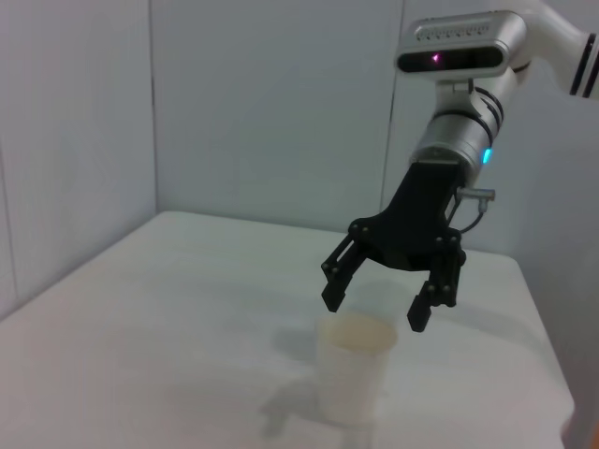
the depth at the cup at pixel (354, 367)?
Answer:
Depth: 0.458m.
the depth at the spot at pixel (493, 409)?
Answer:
Depth: 0.530m.
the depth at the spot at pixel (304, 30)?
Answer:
Depth: 0.813m.
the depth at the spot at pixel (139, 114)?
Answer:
Depth: 0.847m.
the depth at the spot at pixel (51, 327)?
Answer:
Depth: 0.595m.
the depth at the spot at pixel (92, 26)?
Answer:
Depth: 0.699m.
